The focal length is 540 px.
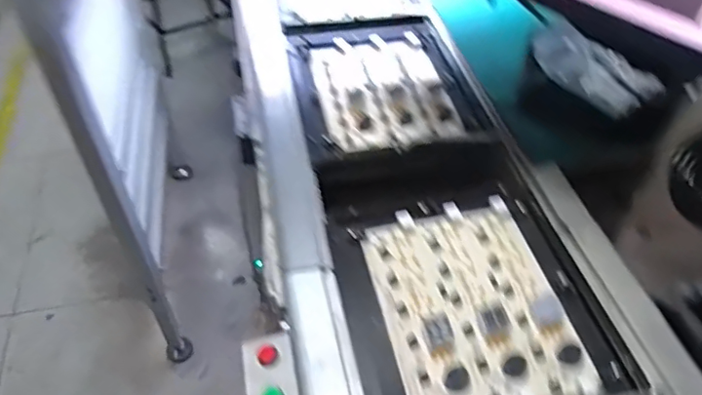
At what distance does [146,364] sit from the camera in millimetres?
1339

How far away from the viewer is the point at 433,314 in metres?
0.487

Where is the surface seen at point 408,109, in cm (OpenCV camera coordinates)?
(7.6, -11.2, 70.6)

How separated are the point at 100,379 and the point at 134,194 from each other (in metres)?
0.476

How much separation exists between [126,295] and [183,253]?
0.596ft

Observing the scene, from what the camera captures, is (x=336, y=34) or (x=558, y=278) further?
(x=336, y=34)

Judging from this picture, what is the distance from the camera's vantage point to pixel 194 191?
5.420ft

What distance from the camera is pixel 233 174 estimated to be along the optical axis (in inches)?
65.73

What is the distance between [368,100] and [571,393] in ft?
1.426

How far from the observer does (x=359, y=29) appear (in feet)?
2.774

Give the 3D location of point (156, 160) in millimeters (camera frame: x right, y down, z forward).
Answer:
(-412, -76, 1196)

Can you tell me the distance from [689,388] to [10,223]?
177.0 centimetres

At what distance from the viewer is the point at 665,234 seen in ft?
1.685

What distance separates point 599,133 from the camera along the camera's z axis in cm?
63.1

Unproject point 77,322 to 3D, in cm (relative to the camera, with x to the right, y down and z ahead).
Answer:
(-68.2, 31.7, 138.4)

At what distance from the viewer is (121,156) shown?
39.78 inches

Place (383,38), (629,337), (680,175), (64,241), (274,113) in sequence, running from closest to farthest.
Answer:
1. (629,337)
2. (680,175)
3. (274,113)
4. (383,38)
5. (64,241)

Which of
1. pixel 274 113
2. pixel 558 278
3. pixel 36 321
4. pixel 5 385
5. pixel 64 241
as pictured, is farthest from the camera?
pixel 64 241

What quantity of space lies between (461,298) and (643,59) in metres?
0.318

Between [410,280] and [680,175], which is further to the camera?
[680,175]

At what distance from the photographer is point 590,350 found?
45.9cm

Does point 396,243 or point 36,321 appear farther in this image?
point 36,321

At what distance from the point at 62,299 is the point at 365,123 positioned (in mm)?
1115
